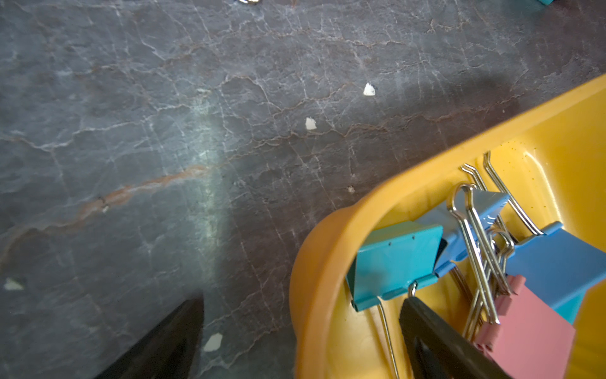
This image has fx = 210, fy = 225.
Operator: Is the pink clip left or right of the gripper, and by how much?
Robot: That's 119 millimeters to the right.
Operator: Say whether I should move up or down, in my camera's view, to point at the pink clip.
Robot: Down.
